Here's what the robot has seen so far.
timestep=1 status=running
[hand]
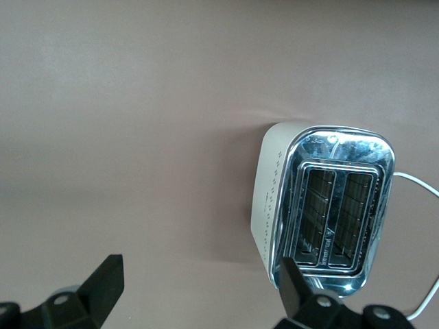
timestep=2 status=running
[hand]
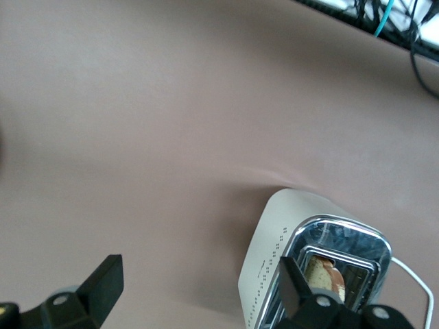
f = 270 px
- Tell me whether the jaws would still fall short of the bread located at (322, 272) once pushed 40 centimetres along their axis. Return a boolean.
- False
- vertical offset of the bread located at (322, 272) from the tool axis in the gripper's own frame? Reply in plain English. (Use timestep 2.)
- Looking through the wrist camera, the vertical separation between the gripper's forward line and the bread located at (322, 272) is 10.4 centimetres down.
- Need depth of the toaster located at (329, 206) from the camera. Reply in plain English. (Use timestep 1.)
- The camera is separated from the toaster located at (329, 206) by 36.9 centimetres.
